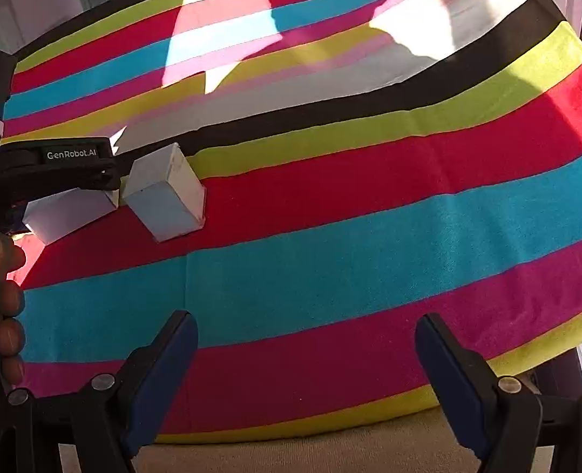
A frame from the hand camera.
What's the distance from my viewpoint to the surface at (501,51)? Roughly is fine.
Estimated at 23 cm.

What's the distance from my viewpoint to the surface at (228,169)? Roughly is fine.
Estimated at 25 cm.

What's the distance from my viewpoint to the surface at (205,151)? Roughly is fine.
Estimated at 27 cm.

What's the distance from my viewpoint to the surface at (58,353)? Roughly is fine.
Estimated at 17 cm.

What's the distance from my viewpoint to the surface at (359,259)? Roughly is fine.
Estimated at 18 cm.

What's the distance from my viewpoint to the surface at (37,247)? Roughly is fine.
Estimated at 23 cm.

